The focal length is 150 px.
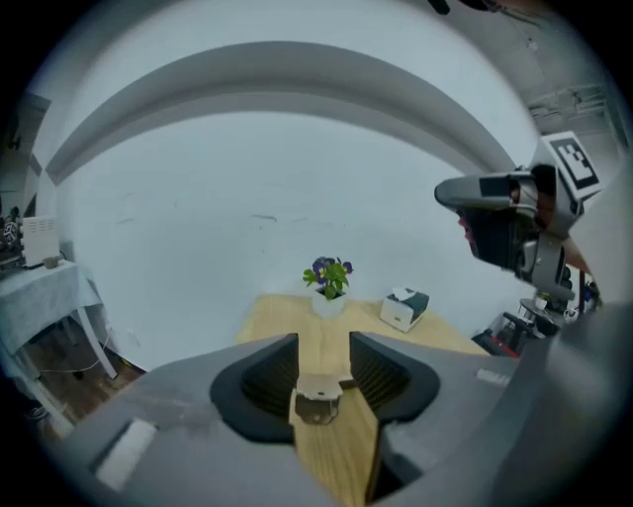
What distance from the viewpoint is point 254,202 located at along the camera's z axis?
390 mm

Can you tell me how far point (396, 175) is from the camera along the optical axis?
0.425 m

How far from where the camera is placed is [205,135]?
32.4 cm

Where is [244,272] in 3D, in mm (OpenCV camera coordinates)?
(-224, 53, 423)

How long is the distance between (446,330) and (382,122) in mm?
692

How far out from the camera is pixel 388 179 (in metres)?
0.424

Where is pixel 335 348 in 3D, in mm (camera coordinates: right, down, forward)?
(34, 184, 267)

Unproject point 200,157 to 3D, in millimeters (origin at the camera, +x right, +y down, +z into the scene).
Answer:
(-364, -299, 338)

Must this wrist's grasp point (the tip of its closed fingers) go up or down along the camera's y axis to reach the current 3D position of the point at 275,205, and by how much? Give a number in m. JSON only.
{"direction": "up", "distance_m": 0.194}

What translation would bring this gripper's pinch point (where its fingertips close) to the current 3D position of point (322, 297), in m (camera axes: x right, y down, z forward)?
(0.002, 0.048, 0.238)

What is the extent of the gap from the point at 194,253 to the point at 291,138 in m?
0.461

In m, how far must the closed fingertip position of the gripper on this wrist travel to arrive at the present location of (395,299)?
0.321

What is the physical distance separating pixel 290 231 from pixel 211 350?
56.7 cm

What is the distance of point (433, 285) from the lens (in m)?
0.521

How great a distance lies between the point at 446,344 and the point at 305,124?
0.719 metres

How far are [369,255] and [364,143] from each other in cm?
36.2

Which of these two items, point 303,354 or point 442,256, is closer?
point 303,354

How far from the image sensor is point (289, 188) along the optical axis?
395mm

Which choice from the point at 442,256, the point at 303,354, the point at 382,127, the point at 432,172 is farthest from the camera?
the point at 442,256

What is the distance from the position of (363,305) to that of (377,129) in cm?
58.4

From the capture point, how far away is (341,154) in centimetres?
39.4

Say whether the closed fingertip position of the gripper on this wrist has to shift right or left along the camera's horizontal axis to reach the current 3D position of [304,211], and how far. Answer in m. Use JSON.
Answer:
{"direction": "left", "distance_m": 0.049}

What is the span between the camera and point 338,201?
1.375 feet

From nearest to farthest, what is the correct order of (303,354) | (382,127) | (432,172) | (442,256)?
(303,354)
(382,127)
(432,172)
(442,256)

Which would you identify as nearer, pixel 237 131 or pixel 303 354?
pixel 303 354

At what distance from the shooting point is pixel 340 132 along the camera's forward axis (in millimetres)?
379

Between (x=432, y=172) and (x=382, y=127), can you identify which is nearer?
(x=382, y=127)
